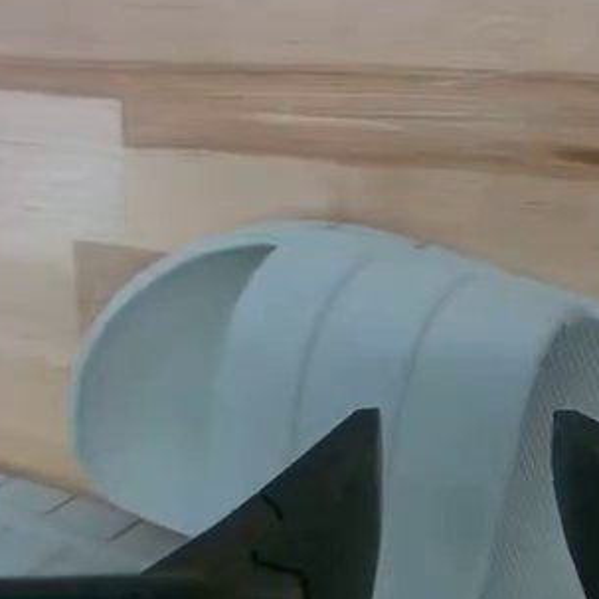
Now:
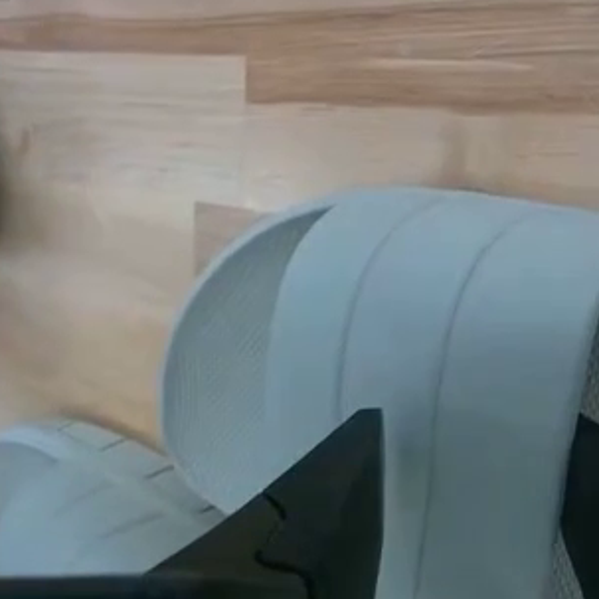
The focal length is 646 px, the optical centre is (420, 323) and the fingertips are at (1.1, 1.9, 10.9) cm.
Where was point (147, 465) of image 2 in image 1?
[42, 502]
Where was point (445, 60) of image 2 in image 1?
[327, 117]
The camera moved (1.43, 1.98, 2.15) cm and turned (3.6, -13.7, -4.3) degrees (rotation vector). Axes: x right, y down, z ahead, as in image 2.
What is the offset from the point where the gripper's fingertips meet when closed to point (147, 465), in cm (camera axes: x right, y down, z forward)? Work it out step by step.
Match in image 1: (42, 502)
Lens distortion: small
Without the rotation = (42, 502) rotated by (-3.6, 13.7, 4.3) degrees = (210, 505)
Shift in x = 210 − 147 = 63 px
Pixels from centre = 210 − 420 = -210 px
Depth = (focal length × move right − pixels from centre × move ahead) ÷ shift = (646 × 1.43 − (-210) × 2.15) ÷ 63 = (923.78 − (-451.5)) ÷ 63 = 1375.28 ÷ 63 = 21.8 cm
Right of the camera ≈ -9.4 cm
Down from the camera ≈ 4.9 cm
Offset = (right, down, depth) − fingertips = (-9.4, 4.9, 21.8) − (1.1, 1.9, 10.9) = (-10.5, 3.0, 10.9) cm
Between the fingers? no
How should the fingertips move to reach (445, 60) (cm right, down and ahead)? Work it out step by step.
Match in image 1: (327, 117)
Lens distortion: small
Without the rotation = (327, 117) rotated by (-3.6, 13.7, 4.3) degrees = (496, 161)
Shift in y = 161 − 60 = 101 px
Pixels from centre = 161 − 323 = -162 px
Depth = (focal length × move down − pixels from centre × move ahead) ÷ shift = (646 × 1.98 − (-162) × 2.15) ÷ 101 = (1279.08 − (-348.3)) ÷ 101 = 1627.38 ÷ 101 = 16.1 cm
Right of the camera = (x − centre x) × depth ÷ focal length = (445 − 420) × 16.1 ÷ 646 = 0.6 cm
Down from the camera = (y − centre y) × depth ÷ focal length = (60 − 323) × 16.1 ÷ 646 = -6.6 cm
Offset = (right, down, depth) − fingertips = (0.6, -6.6, 16.1) − (1.1, 1.9, 10.9) = (-0.5, -8.5, 5.2) cm
Between the fingers? no
